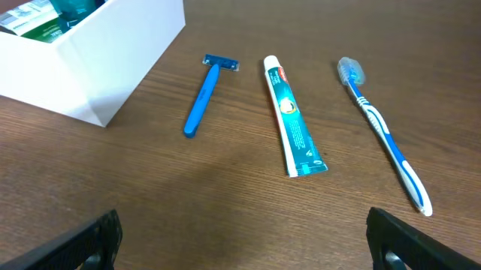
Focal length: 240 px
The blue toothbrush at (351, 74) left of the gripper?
nope
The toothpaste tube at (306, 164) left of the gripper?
nope
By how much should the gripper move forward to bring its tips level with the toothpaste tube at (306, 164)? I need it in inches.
4.5 inches or so.
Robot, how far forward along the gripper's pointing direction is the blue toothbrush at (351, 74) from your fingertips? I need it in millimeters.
I'd say 215 millimeters.
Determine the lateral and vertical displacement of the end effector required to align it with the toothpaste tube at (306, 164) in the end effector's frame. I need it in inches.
It's 2.3 inches right and 1.7 inches down in the gripper's frame.
